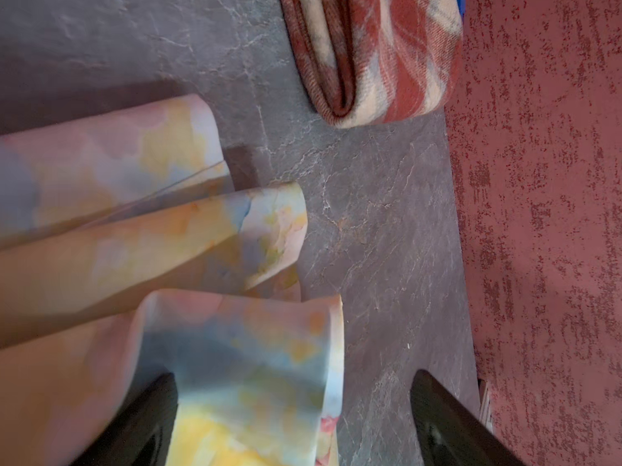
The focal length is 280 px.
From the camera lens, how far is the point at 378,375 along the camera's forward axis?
240 millimetres

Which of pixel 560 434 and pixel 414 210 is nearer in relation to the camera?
pixel 414 210

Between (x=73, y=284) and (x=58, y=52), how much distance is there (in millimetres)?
70

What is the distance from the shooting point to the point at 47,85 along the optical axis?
0.080m

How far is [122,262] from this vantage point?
0.258 ft

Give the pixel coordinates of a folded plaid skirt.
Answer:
[381,50]

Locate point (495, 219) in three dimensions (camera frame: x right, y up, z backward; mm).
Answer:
(325, 22, -518)

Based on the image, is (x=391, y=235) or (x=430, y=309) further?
(x=430, y=309)

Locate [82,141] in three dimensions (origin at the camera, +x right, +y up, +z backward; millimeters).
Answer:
(-69, 26, -80)

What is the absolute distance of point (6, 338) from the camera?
64mm

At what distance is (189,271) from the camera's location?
95mm

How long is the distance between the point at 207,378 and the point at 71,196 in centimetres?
6.5

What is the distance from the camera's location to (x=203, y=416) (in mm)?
91

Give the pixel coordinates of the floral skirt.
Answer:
(251, 360)

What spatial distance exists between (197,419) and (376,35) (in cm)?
18.8

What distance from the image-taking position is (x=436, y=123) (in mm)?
420

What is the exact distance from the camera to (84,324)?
7.2 cm

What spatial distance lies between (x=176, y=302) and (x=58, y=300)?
2.9 centimetres

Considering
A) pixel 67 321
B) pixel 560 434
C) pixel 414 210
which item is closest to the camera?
pixel 67 321
